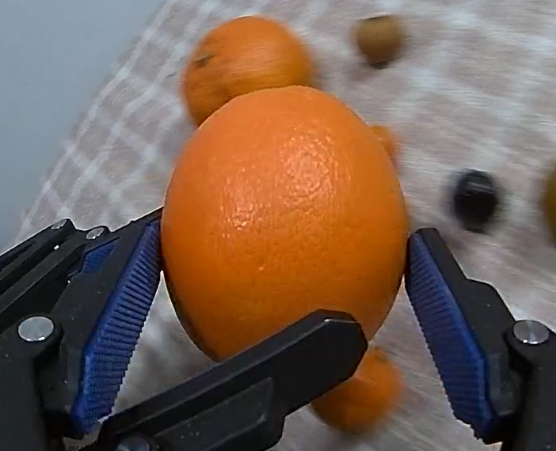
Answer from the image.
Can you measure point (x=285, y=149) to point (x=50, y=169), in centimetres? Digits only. 34.1
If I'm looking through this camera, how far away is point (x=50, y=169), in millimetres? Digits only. 383
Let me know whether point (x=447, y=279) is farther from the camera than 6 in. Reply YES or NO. NO
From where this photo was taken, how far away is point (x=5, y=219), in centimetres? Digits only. 40.0
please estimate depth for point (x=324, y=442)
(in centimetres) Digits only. 19.2
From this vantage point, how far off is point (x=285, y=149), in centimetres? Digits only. 10.4
